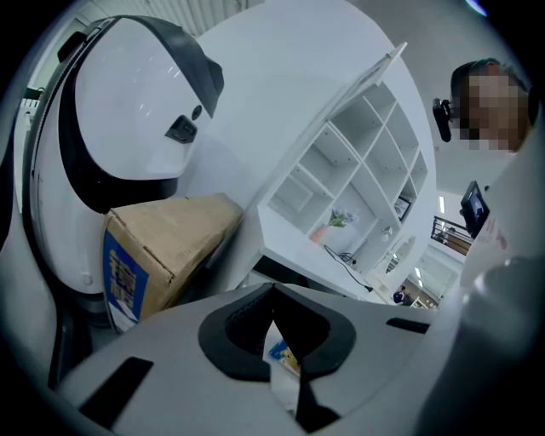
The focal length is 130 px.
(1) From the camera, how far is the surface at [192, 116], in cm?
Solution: The camera is 30.2cm from the surface at [192, 116].
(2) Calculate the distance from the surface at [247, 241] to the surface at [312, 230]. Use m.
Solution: My estimate is 0.392m.
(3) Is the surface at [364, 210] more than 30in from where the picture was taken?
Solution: yep
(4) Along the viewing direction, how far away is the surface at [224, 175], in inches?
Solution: The depth is 28.3in.
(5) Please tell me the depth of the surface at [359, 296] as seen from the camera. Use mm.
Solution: The depth is 334mm.
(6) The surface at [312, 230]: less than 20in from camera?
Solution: nope
